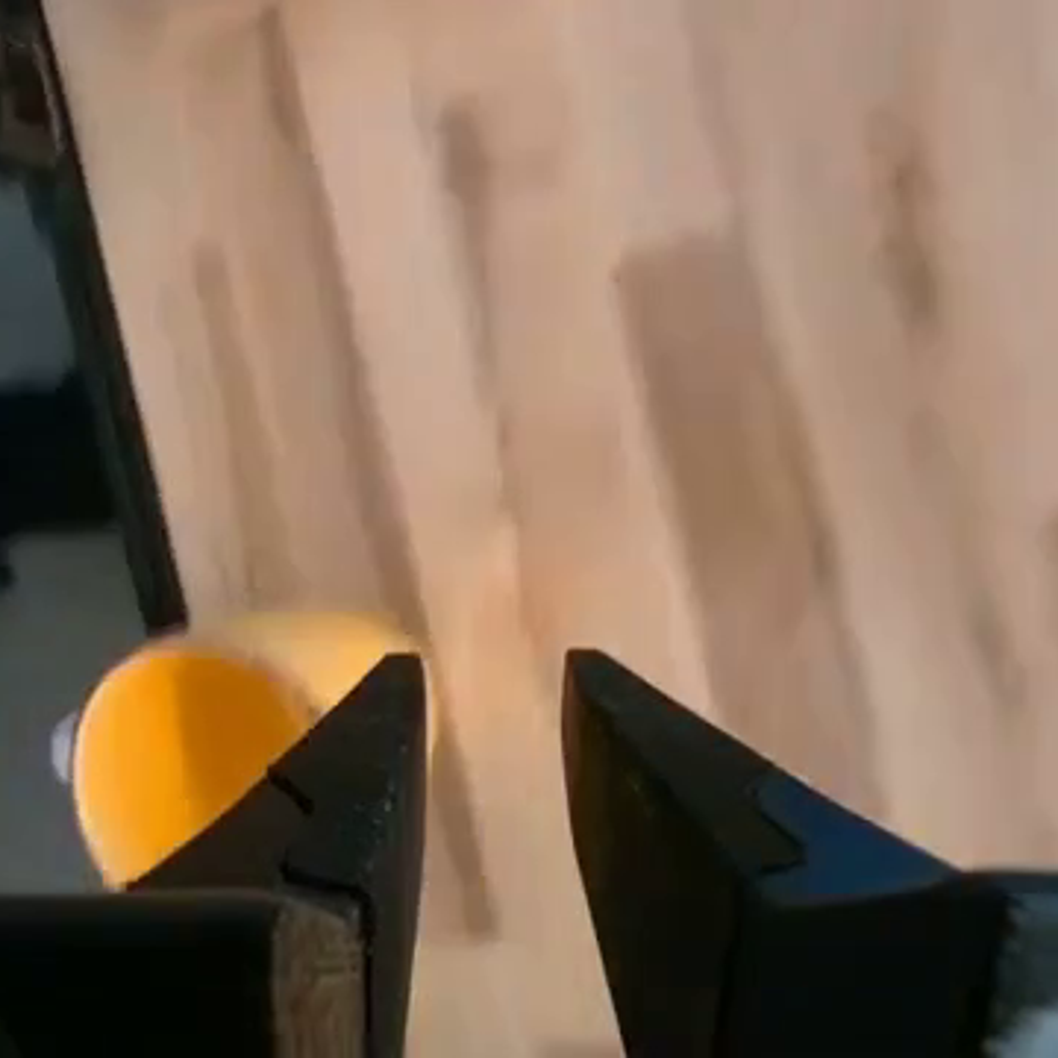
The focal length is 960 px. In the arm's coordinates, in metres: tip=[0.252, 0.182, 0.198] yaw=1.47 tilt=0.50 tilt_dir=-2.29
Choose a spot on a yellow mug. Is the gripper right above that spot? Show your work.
Yellow mug: at (213, 700)
Spot straight below the gripper: (705, 541)
Offset right in the picture ≈ -0.117 m
Offset up in the picture ≈ -0.040 m
Picture right, in the arm's axes = (cos(yaw), sin(yaw)) = (cos(1.47), sin(1.47)) = (0.101, 0.995)
Picture up, in the arm's axes = (-sin(yaw), cos(yaw)) = (-0.995, 0.101)
Move = offset right × picture right + offset up × picture up = -0.117 × (0.101, 0.995) + (-0.040) × (-0.995, 0.101) = (0.028, -0.120) m
Target = tip + move = (0.252, 0.182) + (0.028, -0.120) = (0.280, 0.062) m
Distance to move = √(0.028² + (-0.120)²) = 0.123 m
Lined up (within 0.02 m)? 0.123 ≥ 0.02, so no
